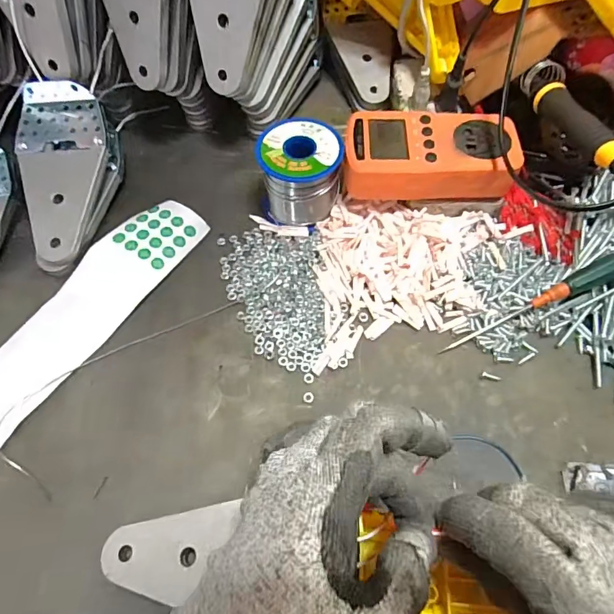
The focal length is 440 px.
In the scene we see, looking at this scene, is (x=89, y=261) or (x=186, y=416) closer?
(x=186, y=416)

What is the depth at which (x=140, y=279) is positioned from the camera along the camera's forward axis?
0.338m

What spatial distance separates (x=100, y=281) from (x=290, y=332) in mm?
151

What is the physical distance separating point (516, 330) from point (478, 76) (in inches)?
8.97

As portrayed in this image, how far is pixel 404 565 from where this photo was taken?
17.4 cm

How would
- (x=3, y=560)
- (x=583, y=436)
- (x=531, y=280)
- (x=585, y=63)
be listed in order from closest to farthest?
(x=3, y=560), (x=583, y=436), (x=531, y=280), (x=585, y=63)

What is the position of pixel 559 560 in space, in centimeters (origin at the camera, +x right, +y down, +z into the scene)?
(8.9, 8.9, 15.5)

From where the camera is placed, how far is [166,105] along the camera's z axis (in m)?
0.441

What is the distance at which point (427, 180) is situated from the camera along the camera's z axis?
1.061 ft

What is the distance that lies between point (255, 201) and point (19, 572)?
30.3cm

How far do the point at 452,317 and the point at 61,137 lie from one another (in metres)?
0.346

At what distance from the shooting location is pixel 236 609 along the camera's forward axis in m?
0.155

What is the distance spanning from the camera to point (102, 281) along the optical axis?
337 mm

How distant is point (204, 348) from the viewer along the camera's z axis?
318 mm

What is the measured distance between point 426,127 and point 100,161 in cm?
25.7

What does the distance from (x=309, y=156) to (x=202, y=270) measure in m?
0.121

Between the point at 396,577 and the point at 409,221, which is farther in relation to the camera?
the point at 409,221

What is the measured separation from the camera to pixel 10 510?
26.5 cm

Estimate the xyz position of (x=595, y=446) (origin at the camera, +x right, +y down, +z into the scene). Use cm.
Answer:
(18.7, 9.0, 28.6)

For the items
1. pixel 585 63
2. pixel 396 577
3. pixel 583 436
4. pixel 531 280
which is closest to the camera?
pixel 396 577

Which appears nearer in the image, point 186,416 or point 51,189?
point 186,416

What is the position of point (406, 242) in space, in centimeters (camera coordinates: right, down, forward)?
(7.6, -4.9, 33.6)

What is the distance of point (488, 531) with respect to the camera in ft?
0.549
